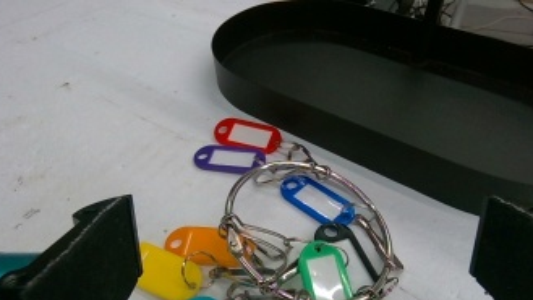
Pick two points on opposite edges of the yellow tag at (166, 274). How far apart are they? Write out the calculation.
Physical size: about 2.2 cm
Edges: (156, 296), (175, 255)
Apparent size = sqrt((175 - 156)^2 + (296 - 255)^2) = 45 px
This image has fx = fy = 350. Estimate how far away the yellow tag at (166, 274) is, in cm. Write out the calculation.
Distance from the camera = focal length * physical size / apparent size = 350 * 2.2 / 45 = 17.1 cm
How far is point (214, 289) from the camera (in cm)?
17.0
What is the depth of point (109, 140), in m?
0.248
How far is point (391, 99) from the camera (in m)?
0.271
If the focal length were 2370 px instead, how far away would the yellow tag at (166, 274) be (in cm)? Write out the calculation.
Distance from the camera = focal length * physical size / apparent size = 2370 * 2.2 / 45 = 115.9 cm
